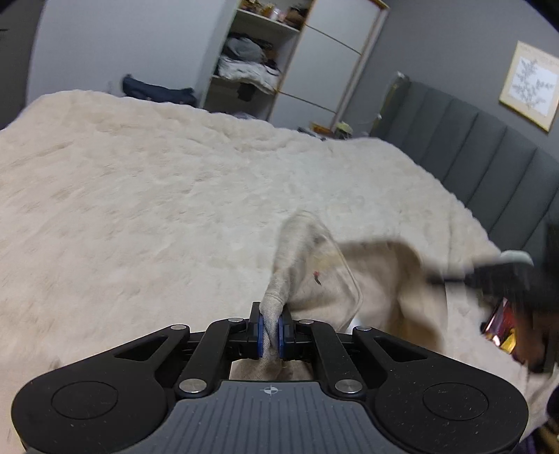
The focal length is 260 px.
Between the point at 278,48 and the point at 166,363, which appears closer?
the point at 166,363

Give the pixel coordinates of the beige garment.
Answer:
(377, 279)

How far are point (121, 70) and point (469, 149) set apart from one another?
8.116 feet

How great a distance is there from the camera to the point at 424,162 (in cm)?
129.8

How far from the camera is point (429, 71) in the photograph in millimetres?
1199

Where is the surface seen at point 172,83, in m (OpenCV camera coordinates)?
(-0.801, -1.322, 1.726)

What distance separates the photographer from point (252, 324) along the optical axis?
0.355 ft

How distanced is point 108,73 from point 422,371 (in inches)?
96.01

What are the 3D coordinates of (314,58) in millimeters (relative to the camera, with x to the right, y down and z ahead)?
(337, -1488, 1668)

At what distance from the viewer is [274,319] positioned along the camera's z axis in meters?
0.120

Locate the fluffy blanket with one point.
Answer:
(140, 210)

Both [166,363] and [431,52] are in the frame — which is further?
[431,52]

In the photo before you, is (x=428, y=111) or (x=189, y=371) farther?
(x=428, y=111)

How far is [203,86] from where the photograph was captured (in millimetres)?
1680

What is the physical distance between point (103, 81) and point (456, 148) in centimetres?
254.3

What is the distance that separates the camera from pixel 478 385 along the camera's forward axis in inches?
1.93

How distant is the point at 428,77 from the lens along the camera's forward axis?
121.3cm

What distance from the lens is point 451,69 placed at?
1.057 meters

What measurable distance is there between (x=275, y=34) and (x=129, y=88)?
1.248m
